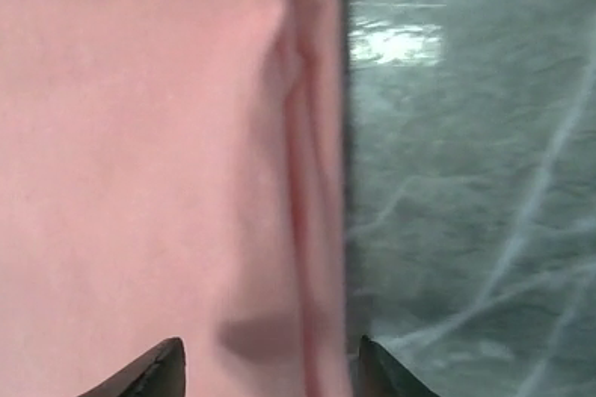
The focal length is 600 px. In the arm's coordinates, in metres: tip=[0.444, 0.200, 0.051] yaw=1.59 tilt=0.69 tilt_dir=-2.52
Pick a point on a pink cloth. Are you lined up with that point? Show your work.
Pink cloth: pixel (68, 132)
Going straight down, the gripper lands at: (294, 333)
Error right in the picture ≈ -0.075 m
Error up in the picture ≈ 0.051 m
Picture right, in the arm's axes = (cos(yaw), sin(yaw)) = (cos(1.59), sin(1.59)) = (-0.019, 1.000)
Picture up, in the arm's axes = (-sin(yaw), cos(yaw)) = (-1.000, -0.019)
Move = error right × picture right + error up × picture up = -0.075 × (-0.019, 1.000) + 0.051 × (-1.000, -0.019) = (-0.050, -0.076) m
Target = tip + move = (0.444, 0.200) + (-0.050, -0.076) = (0.394, 0.124) m
Length of the move = √((-0.050)² + (-0.076)²) = 0.091 m
Lined up (within 0.02 m)? 0.091 ≥ 0.02, so no
